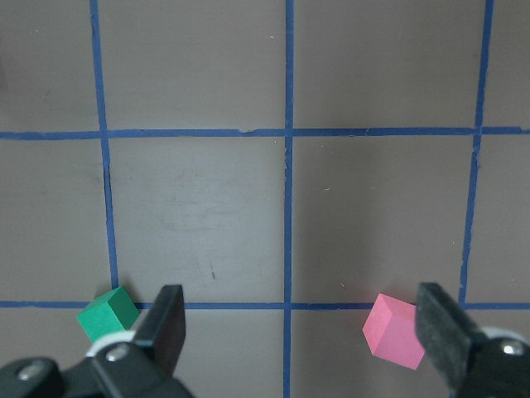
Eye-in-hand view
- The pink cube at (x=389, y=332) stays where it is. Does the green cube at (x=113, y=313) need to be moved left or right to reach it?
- right
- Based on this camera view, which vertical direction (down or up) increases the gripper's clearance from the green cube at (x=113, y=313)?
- up
